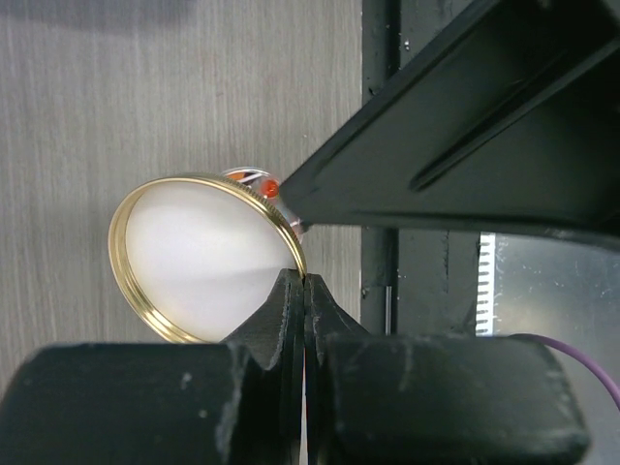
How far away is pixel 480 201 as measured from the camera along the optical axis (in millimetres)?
96

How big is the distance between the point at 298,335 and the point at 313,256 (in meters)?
0.27

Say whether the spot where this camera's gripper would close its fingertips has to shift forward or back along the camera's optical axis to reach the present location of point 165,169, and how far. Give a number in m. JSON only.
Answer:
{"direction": "forward", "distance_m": 0.159}

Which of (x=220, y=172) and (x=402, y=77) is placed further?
(x=220, y=172)

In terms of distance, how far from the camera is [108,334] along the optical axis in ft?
0.98

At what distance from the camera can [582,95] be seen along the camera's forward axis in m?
0.08

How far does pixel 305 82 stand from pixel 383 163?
0.912 feet

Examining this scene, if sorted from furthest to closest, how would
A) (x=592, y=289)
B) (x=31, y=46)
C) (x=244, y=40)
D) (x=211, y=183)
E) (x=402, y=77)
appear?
(x=592, y=289) → (x=244, y=40) → (x=31, y=46) → (x=211, y=183) → (x=402, y=77)

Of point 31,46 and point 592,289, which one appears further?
point 592,289

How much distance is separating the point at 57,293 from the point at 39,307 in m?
0.02

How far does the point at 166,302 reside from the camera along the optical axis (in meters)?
0.17

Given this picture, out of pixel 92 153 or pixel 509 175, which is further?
pixel 92 153

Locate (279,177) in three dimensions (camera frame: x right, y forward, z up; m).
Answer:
(-0.028, 0.342, 0.051)

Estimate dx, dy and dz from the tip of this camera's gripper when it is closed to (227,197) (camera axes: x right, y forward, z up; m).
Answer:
(-0.028, -0.008, 0.032)

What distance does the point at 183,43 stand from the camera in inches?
12.16

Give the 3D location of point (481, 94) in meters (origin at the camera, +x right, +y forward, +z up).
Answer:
(0.039, 0.086, 0.032)

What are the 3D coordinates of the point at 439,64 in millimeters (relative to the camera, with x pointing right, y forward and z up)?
(29, 84, 38)

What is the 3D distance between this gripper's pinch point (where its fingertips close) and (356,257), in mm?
227

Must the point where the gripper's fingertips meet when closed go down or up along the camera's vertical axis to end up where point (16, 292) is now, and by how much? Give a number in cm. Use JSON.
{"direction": "down", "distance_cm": 2.4}

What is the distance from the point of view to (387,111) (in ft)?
0.30

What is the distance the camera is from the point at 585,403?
19.32 inches

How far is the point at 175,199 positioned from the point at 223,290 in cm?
4.2

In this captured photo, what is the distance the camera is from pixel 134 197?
5.85 inches

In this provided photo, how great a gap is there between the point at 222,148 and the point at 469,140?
26.5 centimetres

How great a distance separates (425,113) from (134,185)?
270mm

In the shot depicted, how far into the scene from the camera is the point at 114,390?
0.103 ft

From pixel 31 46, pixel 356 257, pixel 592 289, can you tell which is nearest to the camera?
pixel 31 46
